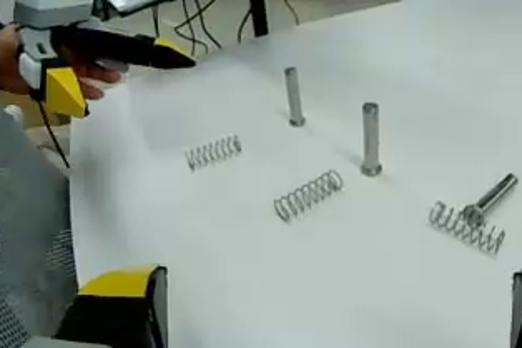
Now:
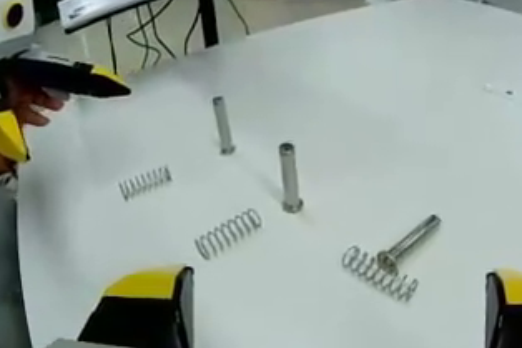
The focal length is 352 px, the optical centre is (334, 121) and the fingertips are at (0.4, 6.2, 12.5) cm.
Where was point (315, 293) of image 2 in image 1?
[403, 249]
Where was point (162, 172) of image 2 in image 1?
[231, 141]
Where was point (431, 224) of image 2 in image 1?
[510, 182]
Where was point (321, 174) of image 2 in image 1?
[397, 140]
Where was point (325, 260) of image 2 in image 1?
[408, 218]
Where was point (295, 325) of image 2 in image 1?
[385, 280]
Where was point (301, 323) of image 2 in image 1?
[392, 278]
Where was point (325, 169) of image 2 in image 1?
[400, 135]
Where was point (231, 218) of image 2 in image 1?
[311, 180]
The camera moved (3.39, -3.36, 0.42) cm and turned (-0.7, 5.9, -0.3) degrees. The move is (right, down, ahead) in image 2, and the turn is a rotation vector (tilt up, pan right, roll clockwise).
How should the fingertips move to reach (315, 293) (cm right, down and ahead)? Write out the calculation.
Same point in image 1: (403, 249)
Lens distortion: too large to triangulate
Estimated depth ≈ 20.9 cm
Right of the camera ≈ -1.2 cm
Down from the camera ≈ 11.2 cm
From the fingertips = (right, down, depth) - fingertips = (-1.2, 11.2, 20.9) - (0.4, 6.2, 12.5) = (-1.6, 5.0, 8.4) cm
Between the fingers? no
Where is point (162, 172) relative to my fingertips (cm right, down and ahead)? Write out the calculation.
Same point in image 1: (231, 141)
Lens distortion: too large to triangulate
Estimated depth ≈ 31.5 cm
Right of the camera ≈ -16.9 cm
Down from the camera ≈ 5.0 cm
From the fingertips = (right, down, depth) - fingertips = (-16.9, 5.0, 31.5) - (0.4, 6.2, 12.5) = (-17.3, -1.2, 19.0) cm
Between the fingers? no
